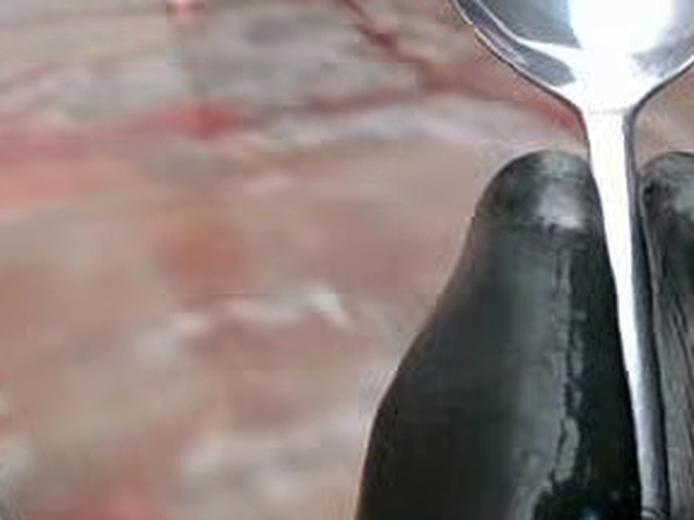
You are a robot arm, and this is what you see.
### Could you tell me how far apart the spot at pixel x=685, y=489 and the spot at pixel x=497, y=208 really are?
About 30 mm.

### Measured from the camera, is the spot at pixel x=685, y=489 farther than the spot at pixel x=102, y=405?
Nope.

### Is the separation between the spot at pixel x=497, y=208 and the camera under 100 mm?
Yep.

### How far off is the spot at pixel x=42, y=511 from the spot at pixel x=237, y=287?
About 99 mm.

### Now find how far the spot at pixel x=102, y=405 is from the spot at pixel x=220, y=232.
About 98 mm.

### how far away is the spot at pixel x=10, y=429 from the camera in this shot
About 268 mm.

